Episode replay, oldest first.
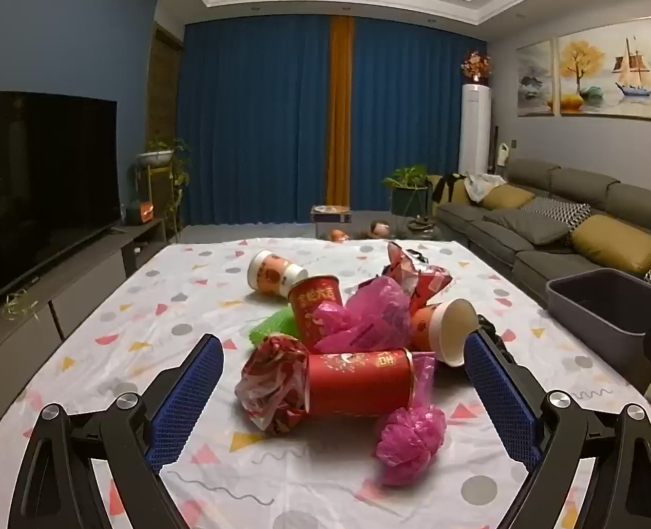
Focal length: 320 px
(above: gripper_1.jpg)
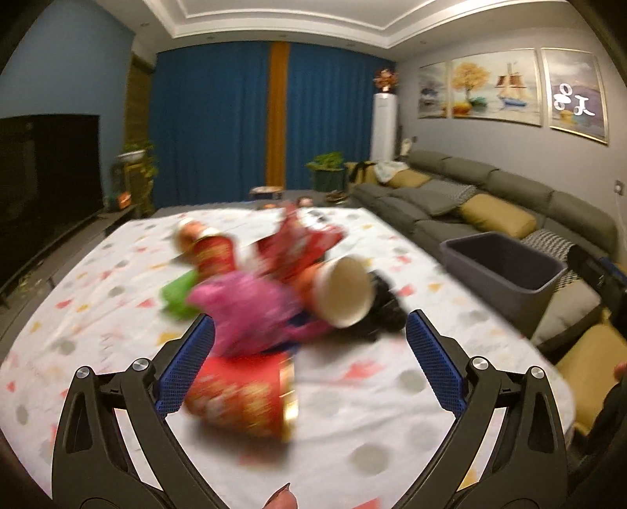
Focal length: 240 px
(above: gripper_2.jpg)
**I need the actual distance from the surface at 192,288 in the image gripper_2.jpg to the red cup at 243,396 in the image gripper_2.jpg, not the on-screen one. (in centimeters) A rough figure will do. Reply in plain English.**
Taking depth into account, the surface at 192,288 in the image gripper_2.jpg and the red cup at 243,396 in the image gripper_2.jpg are 18 centimetres apart.

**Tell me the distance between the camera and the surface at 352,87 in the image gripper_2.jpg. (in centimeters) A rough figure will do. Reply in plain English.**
Along the camera's viewing axis, the surface at 352,87 in the image gripper_2.jpg is 288 centimetres out.

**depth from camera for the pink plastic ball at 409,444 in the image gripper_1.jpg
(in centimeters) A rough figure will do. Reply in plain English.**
The pink plastic ball at 409,444 in the image gripper_1.jpg has a depth from the camera of 20 centimetres.

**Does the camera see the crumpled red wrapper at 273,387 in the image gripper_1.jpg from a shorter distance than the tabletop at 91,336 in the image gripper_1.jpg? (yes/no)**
yes

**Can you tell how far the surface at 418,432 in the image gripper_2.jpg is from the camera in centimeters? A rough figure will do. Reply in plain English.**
The surface at 418,432 in the image gripper_2.jpg has a depth from the camera of 14 centimetres.

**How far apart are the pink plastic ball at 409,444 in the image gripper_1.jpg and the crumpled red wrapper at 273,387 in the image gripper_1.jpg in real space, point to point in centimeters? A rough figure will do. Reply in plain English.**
From the pink plastic ball at 409,444 in the image gripper_1.jpg to the crumpled red wrapper at 273,387 in the image gripper_1.jpg it is 13 centimetres.

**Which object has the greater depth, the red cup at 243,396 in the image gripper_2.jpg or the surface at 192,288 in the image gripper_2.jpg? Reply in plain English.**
Of the two, the red cup at 243,396 in the image gripper_2.jpg and the surface at 192,288 in the image gripper_2.jpg, the farther is the surface at 192,288 in the image gripper_2.jpg.

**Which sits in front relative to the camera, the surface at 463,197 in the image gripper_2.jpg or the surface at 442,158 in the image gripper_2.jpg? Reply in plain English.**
Between the surface at 463,197 in the image gripper_2.jpg and the surface at 442,158 in the image gripper_2.jpg, the one that comes first in depth is the surface at 463,197 in the image gripper_2.jpg.

